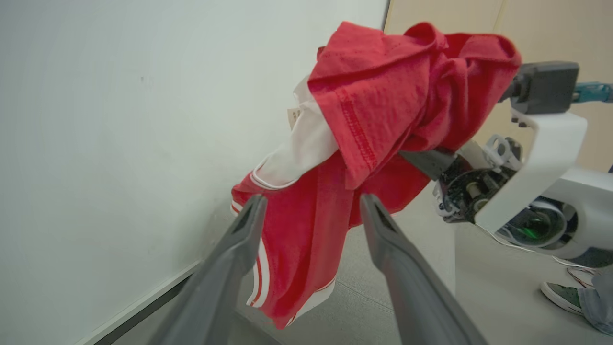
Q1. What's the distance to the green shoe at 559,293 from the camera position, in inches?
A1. 30.9 inches

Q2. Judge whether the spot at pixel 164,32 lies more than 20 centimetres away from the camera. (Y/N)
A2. Y

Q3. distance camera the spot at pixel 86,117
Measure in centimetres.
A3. 38.9 centimetres

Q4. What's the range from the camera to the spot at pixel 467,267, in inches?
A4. 37.8 inches

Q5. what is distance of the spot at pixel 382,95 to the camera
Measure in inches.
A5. 5.3 inches

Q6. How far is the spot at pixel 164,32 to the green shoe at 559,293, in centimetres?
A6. 143.7 centimetres

